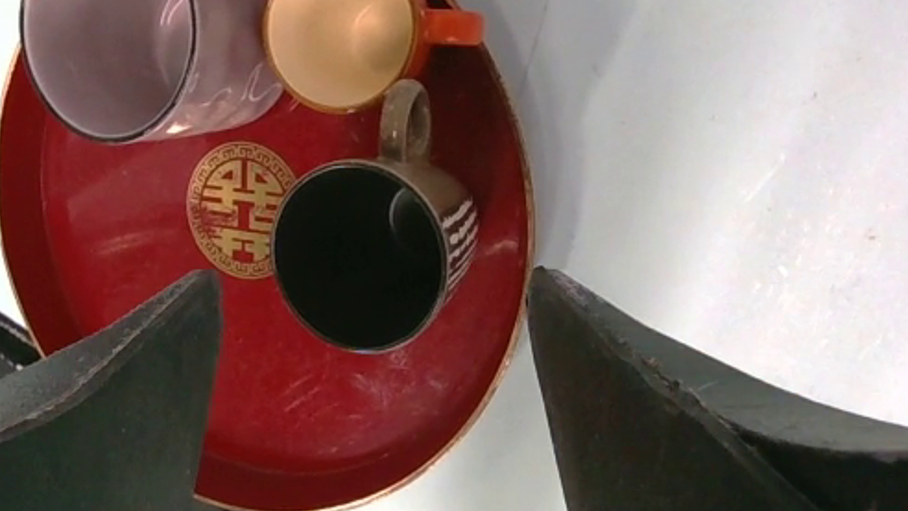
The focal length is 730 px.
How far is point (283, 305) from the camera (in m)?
0.362
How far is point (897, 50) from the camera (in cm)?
25.1
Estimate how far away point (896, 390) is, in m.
0.262
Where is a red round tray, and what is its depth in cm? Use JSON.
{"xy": [390, 463], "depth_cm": 33.7}
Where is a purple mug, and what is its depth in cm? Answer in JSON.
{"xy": [122, 30], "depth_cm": 32.9}
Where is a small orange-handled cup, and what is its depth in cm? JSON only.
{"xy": [344, 26], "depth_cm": 28.6}
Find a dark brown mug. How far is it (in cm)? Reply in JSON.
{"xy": [362, 251], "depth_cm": 29.5}
